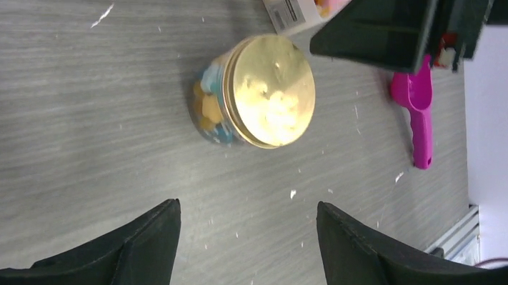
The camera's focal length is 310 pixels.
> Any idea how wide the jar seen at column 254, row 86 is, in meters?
0.100 m
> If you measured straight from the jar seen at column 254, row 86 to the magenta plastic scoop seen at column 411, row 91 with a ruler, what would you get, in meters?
0.326 m
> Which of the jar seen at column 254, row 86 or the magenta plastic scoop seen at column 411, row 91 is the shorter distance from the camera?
the jar
